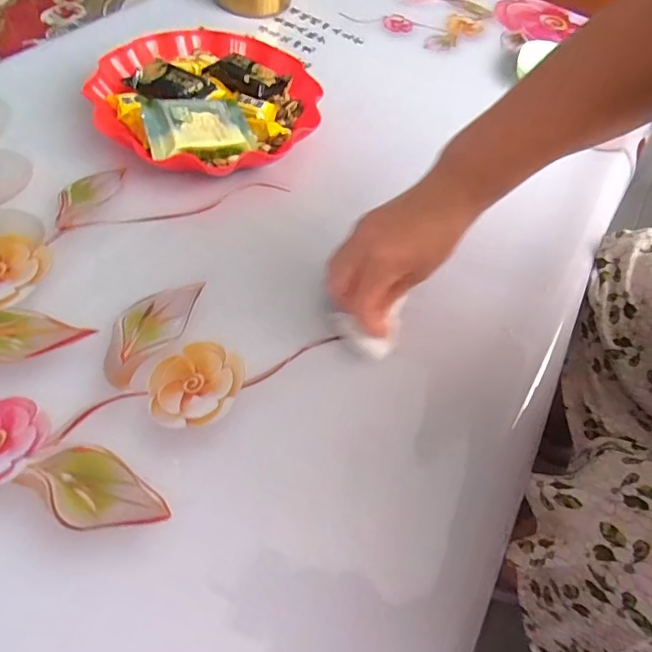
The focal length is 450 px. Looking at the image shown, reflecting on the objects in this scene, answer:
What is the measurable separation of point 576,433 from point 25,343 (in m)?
0.544

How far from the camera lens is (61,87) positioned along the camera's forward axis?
0.524 metres

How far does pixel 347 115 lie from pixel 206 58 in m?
0.185

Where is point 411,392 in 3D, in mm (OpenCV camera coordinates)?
(109, 86, 579)

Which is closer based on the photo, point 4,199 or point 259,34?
point 4,199

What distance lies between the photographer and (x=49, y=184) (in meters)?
0.441

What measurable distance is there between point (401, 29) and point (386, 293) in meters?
0.570

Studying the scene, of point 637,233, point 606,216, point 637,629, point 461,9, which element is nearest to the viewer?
point 637,629

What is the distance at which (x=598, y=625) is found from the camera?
33.7 cm

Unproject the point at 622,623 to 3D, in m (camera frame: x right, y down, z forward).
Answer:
(0.207, 0.208, 0.316)

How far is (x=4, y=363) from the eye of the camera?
0.337 meters

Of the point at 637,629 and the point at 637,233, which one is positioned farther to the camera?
the point at 637,233

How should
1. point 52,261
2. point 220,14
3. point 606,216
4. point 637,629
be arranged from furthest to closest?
1. point 220,14
2. point 606,216
3. point 52,261
4. point 637,629

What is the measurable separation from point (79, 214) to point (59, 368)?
0.159 metres

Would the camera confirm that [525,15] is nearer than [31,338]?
No

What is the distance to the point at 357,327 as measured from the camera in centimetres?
37.6

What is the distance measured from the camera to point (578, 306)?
483 mm

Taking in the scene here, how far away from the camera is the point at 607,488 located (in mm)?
347

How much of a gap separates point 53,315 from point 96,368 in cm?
6.3

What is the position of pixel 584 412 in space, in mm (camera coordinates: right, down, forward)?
(285, 95, 498)

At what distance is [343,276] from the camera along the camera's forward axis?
0.346m

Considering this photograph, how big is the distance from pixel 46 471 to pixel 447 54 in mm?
729

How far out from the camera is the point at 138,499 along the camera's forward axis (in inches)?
11.75
